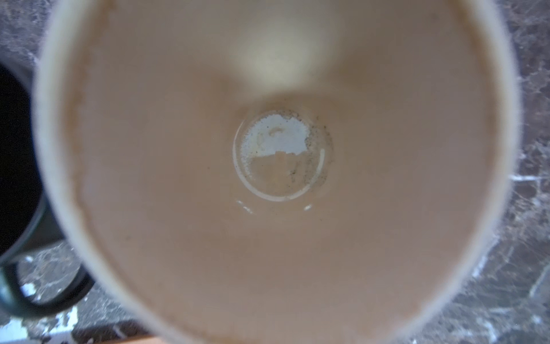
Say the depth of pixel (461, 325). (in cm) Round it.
18cm.
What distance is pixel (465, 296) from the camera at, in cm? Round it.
Close to 18cm.
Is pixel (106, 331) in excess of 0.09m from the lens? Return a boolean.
True
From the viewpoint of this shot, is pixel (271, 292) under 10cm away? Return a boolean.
True
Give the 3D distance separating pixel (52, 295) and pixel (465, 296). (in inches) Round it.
Looks like 15in.
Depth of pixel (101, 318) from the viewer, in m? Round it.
Maybe 0.19m.
